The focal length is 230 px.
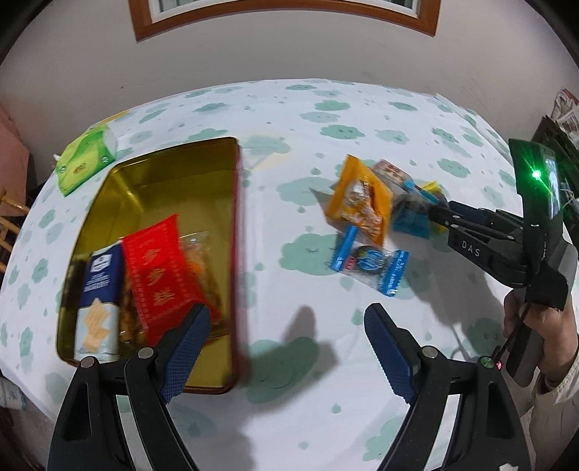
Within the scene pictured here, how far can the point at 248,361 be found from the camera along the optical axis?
5.98 inches

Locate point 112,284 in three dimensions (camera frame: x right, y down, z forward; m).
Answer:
(-0.147, 0.039, 0.142)

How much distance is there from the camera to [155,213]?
0.232 metres

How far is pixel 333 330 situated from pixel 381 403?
0.246 ft

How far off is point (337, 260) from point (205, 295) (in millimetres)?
112

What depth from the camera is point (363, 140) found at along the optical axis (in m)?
0.307

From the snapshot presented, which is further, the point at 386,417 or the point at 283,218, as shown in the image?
the point at 283,218

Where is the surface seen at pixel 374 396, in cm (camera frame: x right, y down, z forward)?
(6.6, 12.3, 13.3)

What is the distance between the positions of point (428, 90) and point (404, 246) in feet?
4.378

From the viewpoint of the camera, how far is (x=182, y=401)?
129mm

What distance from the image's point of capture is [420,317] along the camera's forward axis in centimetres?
16.7

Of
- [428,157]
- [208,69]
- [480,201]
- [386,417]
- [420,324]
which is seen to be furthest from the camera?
[208,69]

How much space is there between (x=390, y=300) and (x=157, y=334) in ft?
0.618

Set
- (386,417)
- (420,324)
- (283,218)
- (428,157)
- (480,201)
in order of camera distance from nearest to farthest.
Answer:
(386,417)
(420,324)
(283,218)
(480,201)
(428,157)

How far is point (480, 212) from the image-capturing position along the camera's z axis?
177mm

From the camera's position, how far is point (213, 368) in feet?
0.481

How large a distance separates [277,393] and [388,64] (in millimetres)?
1357

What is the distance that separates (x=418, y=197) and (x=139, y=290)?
268 mm

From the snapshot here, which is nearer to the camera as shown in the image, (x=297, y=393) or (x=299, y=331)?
(x=297, y=393)

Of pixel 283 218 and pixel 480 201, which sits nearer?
pixel 283 218

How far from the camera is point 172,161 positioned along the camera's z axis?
235mm

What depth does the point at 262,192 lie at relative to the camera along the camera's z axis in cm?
24.5

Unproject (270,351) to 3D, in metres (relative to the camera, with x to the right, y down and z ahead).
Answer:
(-0.015, 0.088, 0.157)
